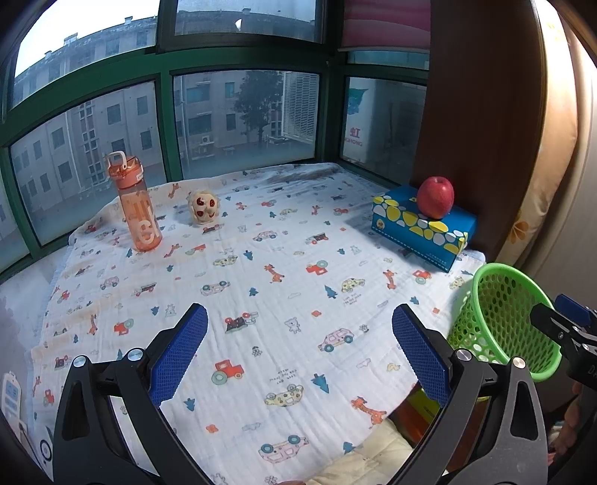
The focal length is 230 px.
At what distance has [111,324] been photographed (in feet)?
0.927

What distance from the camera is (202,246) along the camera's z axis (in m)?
0.469

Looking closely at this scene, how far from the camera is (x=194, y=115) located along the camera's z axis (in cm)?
57.7

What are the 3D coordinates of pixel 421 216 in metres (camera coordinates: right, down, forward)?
(0.249, -0.050, 0.424)

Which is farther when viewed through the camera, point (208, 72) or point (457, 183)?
point (208, 72)

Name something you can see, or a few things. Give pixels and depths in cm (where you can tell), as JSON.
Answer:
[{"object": "patterned cloth", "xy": [261, 269], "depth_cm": 42.5}, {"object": "orange water bottle", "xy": [136, 208]}, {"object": "blue spotted box", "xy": [421, 231], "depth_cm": 41.8}, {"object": "red apple", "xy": [435, 197], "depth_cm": 38.5}]

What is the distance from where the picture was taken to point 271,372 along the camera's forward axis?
26.2 cm

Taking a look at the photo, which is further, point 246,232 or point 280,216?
point 280,216

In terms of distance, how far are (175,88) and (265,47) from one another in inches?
12.26

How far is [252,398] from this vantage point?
0.752ft

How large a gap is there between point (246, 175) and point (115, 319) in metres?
0.614

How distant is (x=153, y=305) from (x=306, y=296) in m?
0.271

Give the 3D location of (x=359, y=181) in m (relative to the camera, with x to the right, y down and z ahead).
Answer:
(0.212, -0.213, 0.791)

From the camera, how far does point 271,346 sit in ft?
0.969

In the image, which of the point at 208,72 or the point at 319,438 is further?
the point at 208,72

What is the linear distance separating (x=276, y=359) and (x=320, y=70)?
913 mm

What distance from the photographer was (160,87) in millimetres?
448

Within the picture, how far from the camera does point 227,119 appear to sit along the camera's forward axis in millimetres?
651
